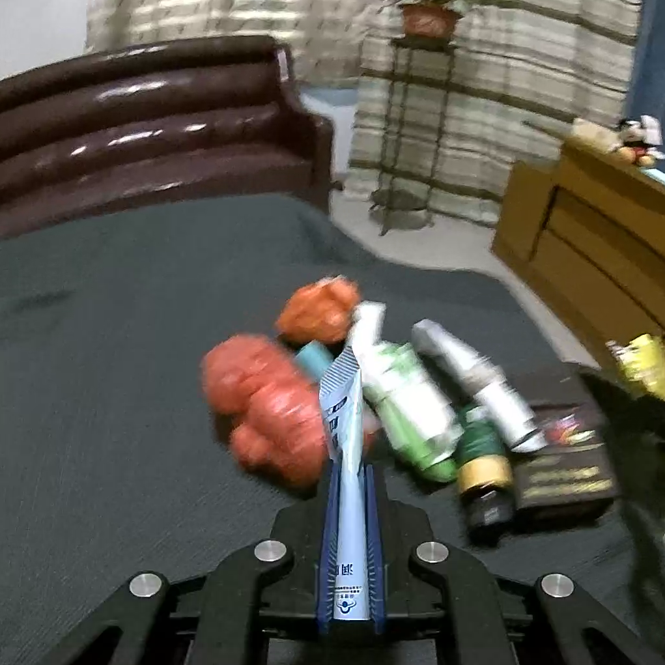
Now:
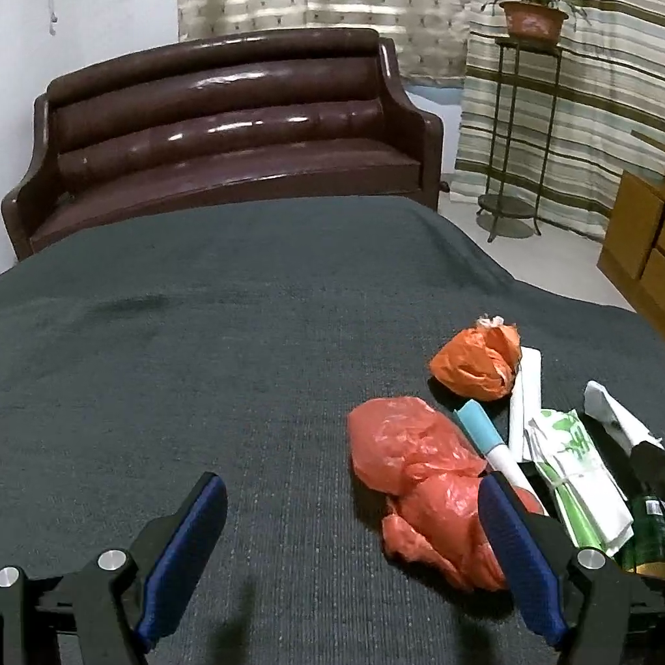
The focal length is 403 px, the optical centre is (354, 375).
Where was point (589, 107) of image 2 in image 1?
[481, 101]
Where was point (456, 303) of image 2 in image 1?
[313, 274]
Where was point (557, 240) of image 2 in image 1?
[449, 230]
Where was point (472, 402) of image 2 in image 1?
[313, 342]
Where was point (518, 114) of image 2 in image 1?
[410, 111]
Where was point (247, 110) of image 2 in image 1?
[148, 120]
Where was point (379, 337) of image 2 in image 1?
[241, 304]
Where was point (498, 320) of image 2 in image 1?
[338, 278]
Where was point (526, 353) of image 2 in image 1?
[368, 305]
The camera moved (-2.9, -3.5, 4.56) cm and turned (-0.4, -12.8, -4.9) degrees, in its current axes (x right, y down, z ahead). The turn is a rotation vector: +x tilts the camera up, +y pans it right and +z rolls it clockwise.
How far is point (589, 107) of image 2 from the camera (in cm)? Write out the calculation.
In image 1: (481, 101)
Lens distortion: too large to triangulate
Estimated depth ≈ 134.6 cm
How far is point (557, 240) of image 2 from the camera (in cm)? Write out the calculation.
In image 1: (449, 230)
Lens distortion: too large to triangulate
Estimated depth ≈ 172.3 cm
